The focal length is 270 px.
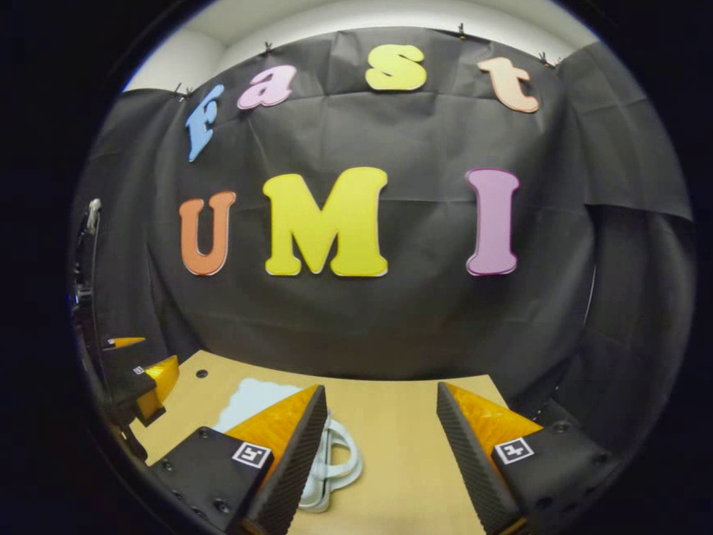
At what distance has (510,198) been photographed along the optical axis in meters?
0.652

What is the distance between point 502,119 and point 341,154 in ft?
1.680

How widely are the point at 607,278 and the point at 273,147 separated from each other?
3.972 ft

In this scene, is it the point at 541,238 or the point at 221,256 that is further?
the point at 221,256

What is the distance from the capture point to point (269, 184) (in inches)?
29.94

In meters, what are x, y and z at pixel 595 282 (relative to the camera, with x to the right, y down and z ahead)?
(0.842, 0.032, 0.683)

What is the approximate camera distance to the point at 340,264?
758mm

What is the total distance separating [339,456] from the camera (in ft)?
1.436

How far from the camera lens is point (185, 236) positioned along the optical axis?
860 millimetres

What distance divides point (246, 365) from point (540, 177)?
3.864 feet

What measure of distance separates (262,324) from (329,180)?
0.553m

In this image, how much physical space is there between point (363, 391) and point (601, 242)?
0.990 meters

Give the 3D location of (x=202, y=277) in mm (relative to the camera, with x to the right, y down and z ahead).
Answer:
(-561, 26, 872)

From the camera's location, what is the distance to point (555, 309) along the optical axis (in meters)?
0.686

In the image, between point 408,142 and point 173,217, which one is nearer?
point 408,142

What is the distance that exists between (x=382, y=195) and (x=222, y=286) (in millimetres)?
625

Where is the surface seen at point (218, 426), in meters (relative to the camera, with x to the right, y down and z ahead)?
(-0.349, 0.422, 0.484)

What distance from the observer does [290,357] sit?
843mm

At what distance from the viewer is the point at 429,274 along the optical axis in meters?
0.714

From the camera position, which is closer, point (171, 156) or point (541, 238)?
point (541, 238)

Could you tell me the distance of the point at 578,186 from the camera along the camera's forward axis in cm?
63.6
